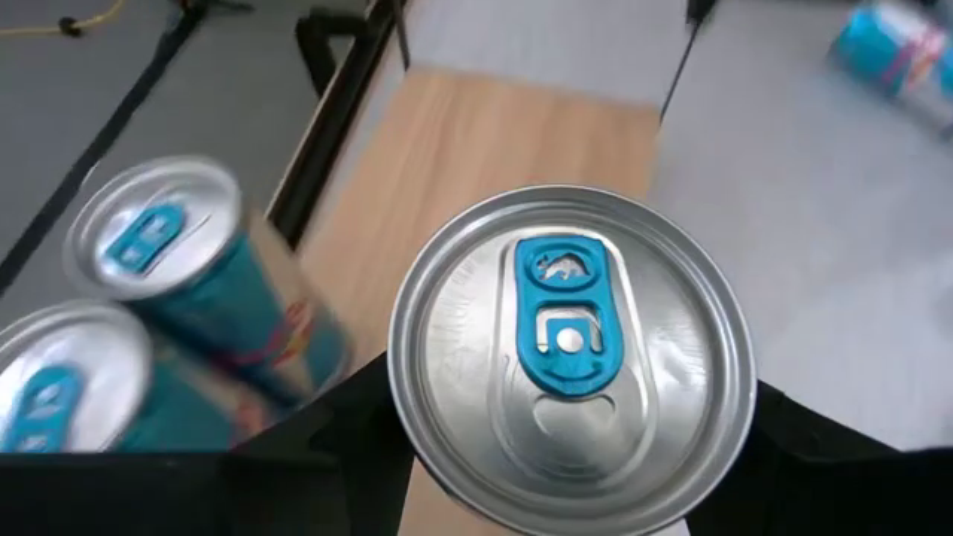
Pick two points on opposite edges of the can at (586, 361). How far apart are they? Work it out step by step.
True size ≈ 5.5 cm
Edge pixels: (389, 361), (752, 361)
Size in pixels = 752 - 389 = 363 px
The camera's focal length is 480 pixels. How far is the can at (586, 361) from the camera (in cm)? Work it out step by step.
Distance from the camera = focal length × true size / size in pixels = 480 × 5.5 / 363 = 7.3 cm
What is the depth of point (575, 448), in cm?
6.9
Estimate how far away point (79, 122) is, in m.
1.654
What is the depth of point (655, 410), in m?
0.072
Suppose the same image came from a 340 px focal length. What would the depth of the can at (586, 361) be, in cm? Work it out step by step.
Distance from the camera = focal length × true size / size in pixels = 340 × 5.5 / 363 = 5.2 cm
